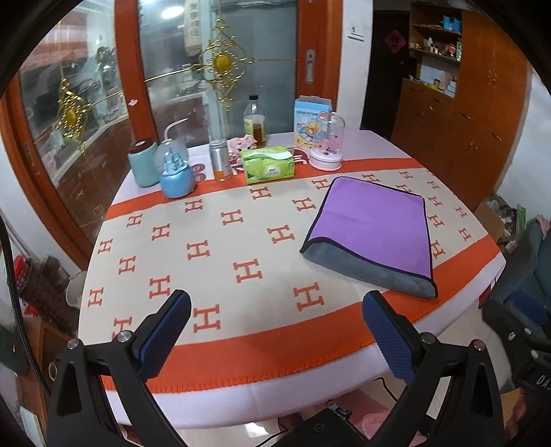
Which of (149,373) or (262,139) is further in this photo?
(262,139)

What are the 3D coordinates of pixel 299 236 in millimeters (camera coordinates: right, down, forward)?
(53, 7, 442)

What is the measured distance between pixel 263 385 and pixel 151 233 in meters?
0.407

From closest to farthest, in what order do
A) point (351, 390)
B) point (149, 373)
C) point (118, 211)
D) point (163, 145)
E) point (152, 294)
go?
point (149, 373) → point (351, 390) → point (152, 294) → point (163, 145) → point (118, 211)

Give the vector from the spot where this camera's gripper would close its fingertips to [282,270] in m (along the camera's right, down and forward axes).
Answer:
(0.017, 0.033, 0.255)

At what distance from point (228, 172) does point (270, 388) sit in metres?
0.533

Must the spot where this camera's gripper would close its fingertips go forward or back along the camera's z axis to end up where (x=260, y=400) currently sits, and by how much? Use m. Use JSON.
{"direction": "forward", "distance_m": 0.101}

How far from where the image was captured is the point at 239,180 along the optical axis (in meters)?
0.587

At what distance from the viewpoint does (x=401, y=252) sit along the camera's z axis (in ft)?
1.311

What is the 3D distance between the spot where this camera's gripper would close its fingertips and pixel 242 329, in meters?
0.219

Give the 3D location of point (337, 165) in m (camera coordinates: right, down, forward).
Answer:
(0.197, -0.211, 0.617)

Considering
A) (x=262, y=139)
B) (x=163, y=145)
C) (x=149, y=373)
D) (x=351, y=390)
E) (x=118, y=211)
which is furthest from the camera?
(x=262, y=139)

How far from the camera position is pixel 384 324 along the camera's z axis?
8.4 centimetres

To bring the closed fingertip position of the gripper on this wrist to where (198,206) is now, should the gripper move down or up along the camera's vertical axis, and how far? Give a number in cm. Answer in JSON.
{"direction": "up", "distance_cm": 10.3}

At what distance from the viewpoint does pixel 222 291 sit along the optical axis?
1.165 feet

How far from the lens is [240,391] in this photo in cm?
24.0

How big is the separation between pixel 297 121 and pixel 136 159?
55.4cm

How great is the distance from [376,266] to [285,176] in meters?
0.345

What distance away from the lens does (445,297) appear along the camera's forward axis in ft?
1.052

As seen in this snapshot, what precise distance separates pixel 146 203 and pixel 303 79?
0.767m

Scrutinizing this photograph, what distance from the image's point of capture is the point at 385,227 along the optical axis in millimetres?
450

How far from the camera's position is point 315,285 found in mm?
363

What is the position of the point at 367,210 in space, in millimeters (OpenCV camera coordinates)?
(232, -55, 489)

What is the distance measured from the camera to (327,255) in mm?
377

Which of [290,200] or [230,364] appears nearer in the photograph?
[230,364]

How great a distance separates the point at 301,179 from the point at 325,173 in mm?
87

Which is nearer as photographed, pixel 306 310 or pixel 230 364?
pixel 230 364
